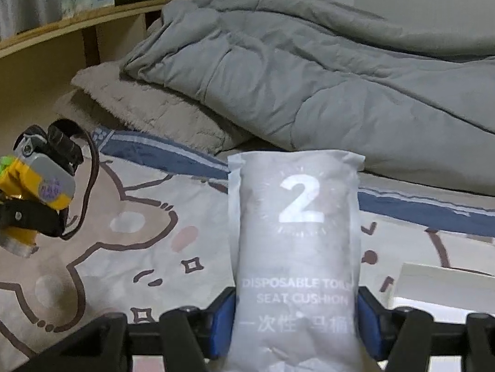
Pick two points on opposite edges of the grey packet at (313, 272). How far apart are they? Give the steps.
Physical size ≈ 4.9 cm
Opposite edges: (233, 272), (358, 272)
Apparent size = 358 − 233 = 125 px
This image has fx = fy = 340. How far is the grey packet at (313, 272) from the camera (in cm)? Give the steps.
Distance = focal length × physical size / apparent size = 340 × 4.9 / 125 = 13.3 cm
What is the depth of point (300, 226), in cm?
13.5
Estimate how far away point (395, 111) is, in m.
0.599
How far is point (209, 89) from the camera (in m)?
0.627
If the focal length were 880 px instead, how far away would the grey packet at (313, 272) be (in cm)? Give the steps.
Distance = focal length × physical size / apparent size = 880 × 4.9 / 125 = 34.5 cm
